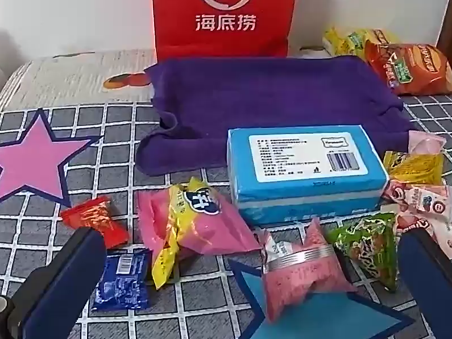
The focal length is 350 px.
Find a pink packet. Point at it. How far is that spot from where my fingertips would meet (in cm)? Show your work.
Where the fingertips would meet: at (252, 221), depth ~ 13.1 cm
Pink packet: at (294, 270), depth ~ 25.7 cm
Forward = object depth - fingertip depth = 25.7 - 13.1 = 12.6 cm
Right of the fingertips ~ 3.3 cm
Down from the fingertips ~ 7.5 cm
Straight-line distance = sqrt(forward**2 + right**2 + down**2) = sqrt(12.6**2 + 3.3**2 + 7.5**2) = 15.0 cm
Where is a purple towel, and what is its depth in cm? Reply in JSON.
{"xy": [203, 98], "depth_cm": 51.1}
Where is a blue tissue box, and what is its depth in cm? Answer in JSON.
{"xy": [288, 175], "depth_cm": 32.8}
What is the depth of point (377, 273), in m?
0.290
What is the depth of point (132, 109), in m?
0.477
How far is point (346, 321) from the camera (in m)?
0.262
